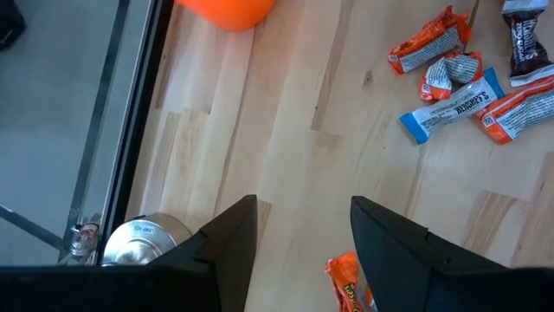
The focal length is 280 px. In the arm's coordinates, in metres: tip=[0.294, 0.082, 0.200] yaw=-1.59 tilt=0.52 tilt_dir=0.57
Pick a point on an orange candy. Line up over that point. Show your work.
Orange candy: at (347, 282)
Going straight down, the gripper lands at: (347, 189)
Gap right in the picture ≈ 0.001 m
Gap up in the picture ≈ -0.093 m
Picture right, in the arm's axes = (cos(yaw), sin(yaw)) = (cos(-1.59), sin(-1.59)) = (-0.019, -1.000)
Picture up, in the arm's axes = (-sin(yaw), cos(yaw)) = (1.000, -0.019)
Move = gap right * picture right + gap up * picture up = 0.001 * (-0.019, -1.000) + (-0.093) * (1.000, -0.019) = (-0.093, 0.001) m
Target = tip + move = (0.294, 0.082) + (-0.093, 0.001) = (0.201, 0.083) m
Distance to move = sqrt((-0.093)^2 + 0.001^2) = 0.093 m
Lined up already (within 0.02 m)? 0.093 >= 0.02, so no
